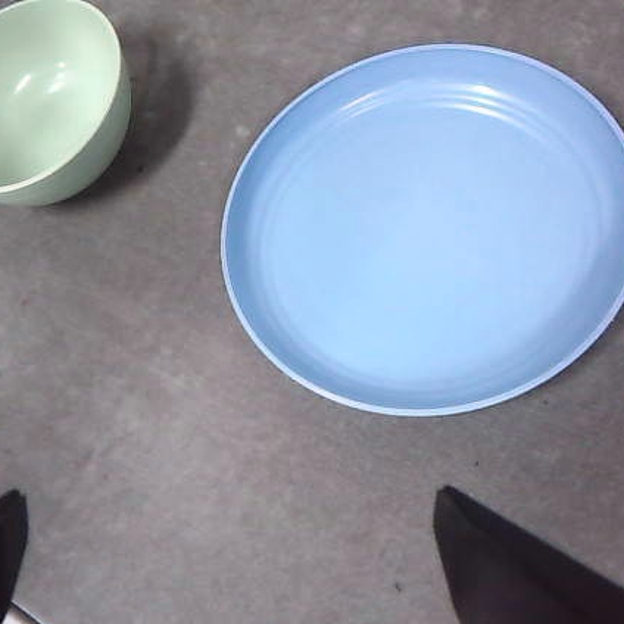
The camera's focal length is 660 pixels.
Which is it in the photo: is the blue plate near (x=433, y=224) to the left or to the right of the green bowl near (x=28, y=99)?
right

Where is the green bowl near (x=28, y=99) vertically in the frame compared to the blue plate near (x=433, y=224), up or down?
up

Would the gripper's fingertips stop short of the blue plate near (x=433, y=224) on a forward move of 50 cm?
no

